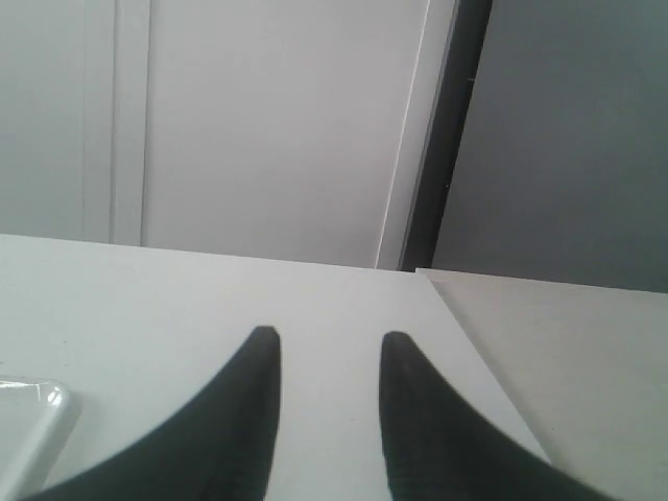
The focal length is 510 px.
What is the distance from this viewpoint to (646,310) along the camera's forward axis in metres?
0.799

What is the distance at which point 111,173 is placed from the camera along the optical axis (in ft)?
3.503

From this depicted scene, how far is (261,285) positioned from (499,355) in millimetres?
324

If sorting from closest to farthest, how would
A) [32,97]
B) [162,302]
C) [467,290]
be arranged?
[162,302] → [467,290] → [32,97]

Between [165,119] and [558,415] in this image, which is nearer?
[558,415]

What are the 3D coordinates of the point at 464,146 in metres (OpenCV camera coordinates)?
(0.285, -0.174, 1.108)

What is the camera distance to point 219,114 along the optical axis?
3.502 feet

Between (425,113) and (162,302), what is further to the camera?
(425,113)

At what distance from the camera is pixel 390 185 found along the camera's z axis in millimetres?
1194

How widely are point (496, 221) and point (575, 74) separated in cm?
32.9

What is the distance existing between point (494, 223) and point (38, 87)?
959 millimetres

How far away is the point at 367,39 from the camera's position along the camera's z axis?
1.078 metres

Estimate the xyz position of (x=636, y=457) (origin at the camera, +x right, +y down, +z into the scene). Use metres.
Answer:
(0.273, 0.207, 0.467)

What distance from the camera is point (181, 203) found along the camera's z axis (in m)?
1.115

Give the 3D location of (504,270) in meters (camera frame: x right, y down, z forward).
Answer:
(0.385, 0.097, 1.154)

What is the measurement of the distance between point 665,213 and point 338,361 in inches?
34.45

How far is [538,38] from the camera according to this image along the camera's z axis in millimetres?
1015

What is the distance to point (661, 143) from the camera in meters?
1.031

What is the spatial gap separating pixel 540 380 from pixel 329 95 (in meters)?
0.733

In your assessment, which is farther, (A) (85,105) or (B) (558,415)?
(A) (85,105)

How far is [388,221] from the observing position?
1224 mm

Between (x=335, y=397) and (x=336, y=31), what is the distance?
800mm

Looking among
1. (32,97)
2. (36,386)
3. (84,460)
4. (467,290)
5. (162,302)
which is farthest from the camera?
(32,97)
